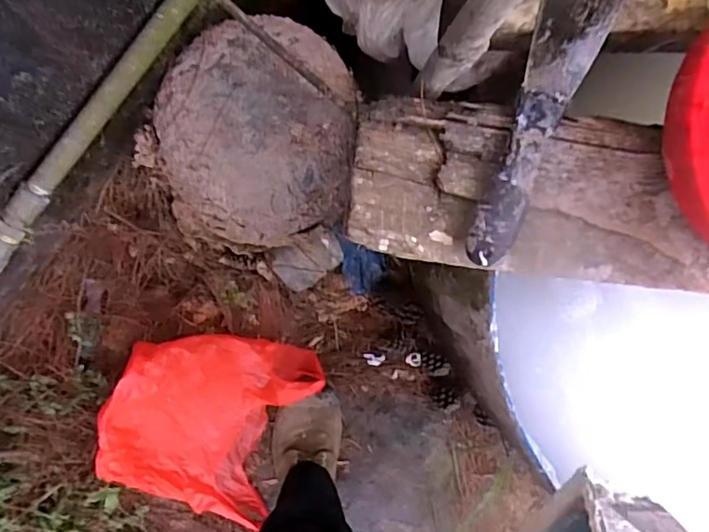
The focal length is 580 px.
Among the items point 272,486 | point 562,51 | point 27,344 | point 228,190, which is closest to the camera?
point 562,51

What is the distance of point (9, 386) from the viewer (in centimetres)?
81.5

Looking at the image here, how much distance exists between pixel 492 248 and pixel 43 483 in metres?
0.830

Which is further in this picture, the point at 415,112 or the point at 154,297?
the point at 154,297

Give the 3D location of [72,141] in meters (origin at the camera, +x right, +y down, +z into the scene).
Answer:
(-0.291, -0.128, 0.591)

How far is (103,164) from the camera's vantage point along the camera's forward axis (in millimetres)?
772

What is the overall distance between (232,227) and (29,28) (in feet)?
1.087

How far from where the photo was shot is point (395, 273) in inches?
34.47

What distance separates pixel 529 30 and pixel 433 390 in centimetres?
66.8

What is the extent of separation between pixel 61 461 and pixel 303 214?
21.77 inches

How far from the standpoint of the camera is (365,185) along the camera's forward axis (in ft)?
1.271

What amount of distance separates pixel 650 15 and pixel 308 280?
56.0cm

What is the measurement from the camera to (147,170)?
79.8cm

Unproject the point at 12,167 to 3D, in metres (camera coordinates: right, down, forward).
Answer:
(-0.347, -0.100, 0.580)

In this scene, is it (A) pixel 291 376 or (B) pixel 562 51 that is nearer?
(B) pixel 562 51

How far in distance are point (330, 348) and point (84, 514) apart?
0.452m

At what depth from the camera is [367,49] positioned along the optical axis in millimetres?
714

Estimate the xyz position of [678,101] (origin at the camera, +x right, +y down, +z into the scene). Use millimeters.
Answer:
(195, -99, 359)

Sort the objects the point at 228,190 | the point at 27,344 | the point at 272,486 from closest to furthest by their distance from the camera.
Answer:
the point at 228,190 < the point at 27,344 < the point at 272,486

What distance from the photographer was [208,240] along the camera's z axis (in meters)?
0.830

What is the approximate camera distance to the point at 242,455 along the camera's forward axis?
35.88 inches

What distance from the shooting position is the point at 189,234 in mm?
822

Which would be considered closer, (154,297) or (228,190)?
(228,190)
